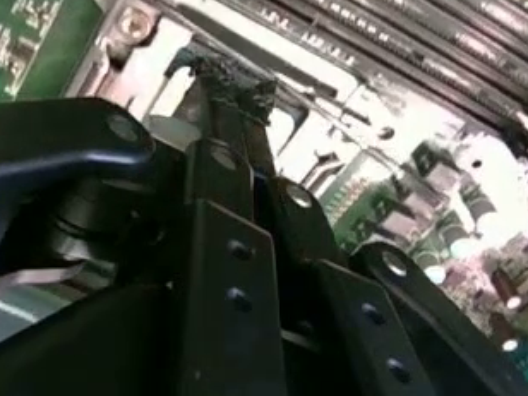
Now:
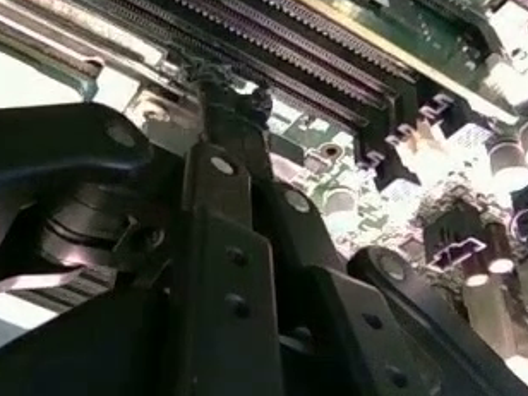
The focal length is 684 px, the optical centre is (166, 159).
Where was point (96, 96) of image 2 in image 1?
[305, 123]
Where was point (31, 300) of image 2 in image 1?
hidden
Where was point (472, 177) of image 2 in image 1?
out of view
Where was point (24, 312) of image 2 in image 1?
hidden
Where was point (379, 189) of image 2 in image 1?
out of view
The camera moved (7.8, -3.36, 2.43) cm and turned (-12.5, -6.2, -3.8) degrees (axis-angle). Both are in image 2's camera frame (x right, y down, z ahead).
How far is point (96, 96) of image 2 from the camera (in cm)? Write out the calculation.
Match in image 1: (305, 123)
Lens distortion: small
With the camera's turn undone = (305, 123) rotated by (12.5, 6.2, 3.8) degrees = (398, -22)
Parallax in x = 398 - 96 = 302 px
Pixels from centre = 398 - 166 = 232 px
Depth = (focal length * move right - pixels from centre * move ahead) / parallax = (684 * 7.8 - 232 * 2.43) / 302 = (5335.2 - 563.76) / 302 = 4771.44 / 302 = 15.8 cm
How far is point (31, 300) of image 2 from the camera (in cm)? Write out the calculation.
Match in image 1: hidden, so can't triangulate
Depth by eye ~ 23.2 cm
